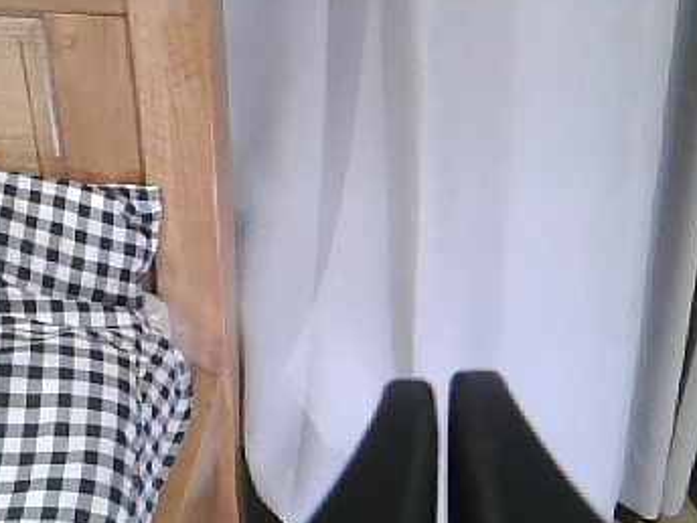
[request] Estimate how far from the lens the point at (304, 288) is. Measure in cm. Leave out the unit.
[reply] 102.3
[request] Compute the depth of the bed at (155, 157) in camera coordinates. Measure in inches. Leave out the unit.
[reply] 33.5
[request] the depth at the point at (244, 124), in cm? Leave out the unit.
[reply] 93.9
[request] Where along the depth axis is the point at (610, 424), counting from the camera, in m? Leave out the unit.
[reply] 1.050
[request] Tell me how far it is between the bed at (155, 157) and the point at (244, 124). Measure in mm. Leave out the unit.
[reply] 115
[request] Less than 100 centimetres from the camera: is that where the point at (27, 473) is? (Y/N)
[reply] Y
